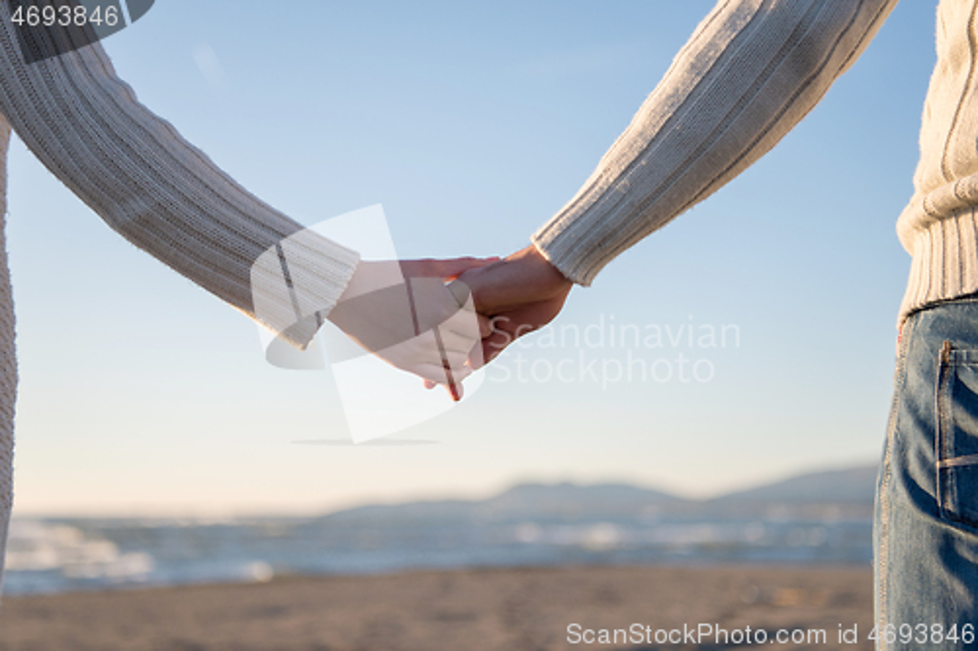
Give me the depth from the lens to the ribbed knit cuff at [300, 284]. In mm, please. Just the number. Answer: 790
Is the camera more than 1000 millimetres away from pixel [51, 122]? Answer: No.
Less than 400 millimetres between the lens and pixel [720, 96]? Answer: No.
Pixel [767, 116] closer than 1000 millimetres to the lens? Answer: Yes.
